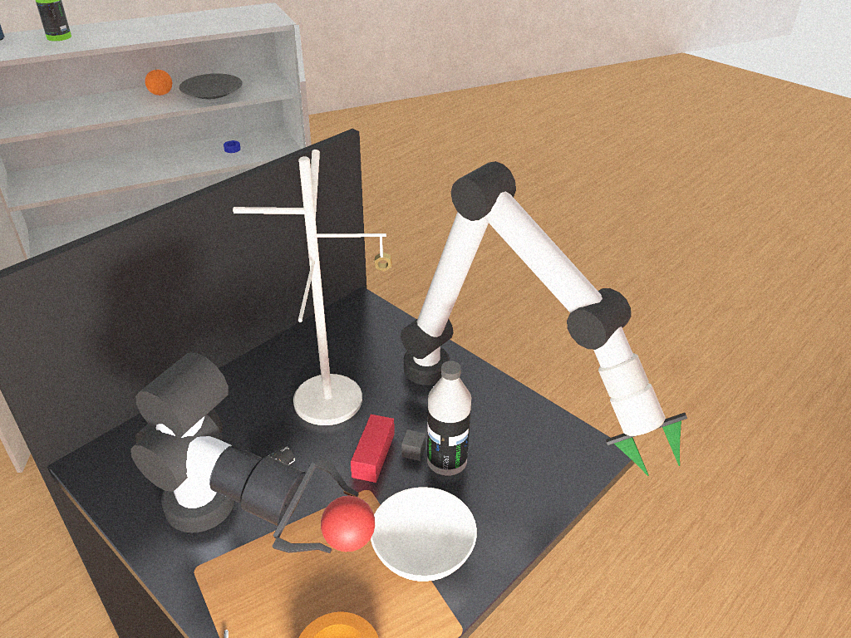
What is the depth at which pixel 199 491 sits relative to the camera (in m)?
1.129

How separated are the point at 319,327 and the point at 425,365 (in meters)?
0.242

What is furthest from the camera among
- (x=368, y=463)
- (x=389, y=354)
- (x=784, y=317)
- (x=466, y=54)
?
(x=466, y=54)

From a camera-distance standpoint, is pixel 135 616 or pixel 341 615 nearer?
pixel 341 615

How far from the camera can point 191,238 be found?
126.3 centimetres

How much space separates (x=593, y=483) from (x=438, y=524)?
275 millimetres

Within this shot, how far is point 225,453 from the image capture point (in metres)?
0.998

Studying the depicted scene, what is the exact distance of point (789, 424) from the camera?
7.723ft

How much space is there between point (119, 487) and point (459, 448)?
0.559 metres

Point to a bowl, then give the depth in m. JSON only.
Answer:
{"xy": [423, 533], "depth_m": 1.151}

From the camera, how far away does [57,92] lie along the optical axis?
87.34 inches

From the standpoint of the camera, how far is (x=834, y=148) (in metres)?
3.899

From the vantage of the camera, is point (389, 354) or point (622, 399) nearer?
point (622, 399)

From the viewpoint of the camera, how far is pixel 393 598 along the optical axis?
107.0 centimetres

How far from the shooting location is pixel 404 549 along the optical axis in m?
1.129

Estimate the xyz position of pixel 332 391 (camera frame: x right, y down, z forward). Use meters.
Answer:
(-0.173, 0.134, 1.380)

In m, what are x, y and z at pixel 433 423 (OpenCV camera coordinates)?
(0.013, 0.165, 1.184)

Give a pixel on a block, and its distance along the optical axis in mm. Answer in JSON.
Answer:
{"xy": [372, 448], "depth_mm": 1236}

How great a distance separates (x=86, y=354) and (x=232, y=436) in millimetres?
277
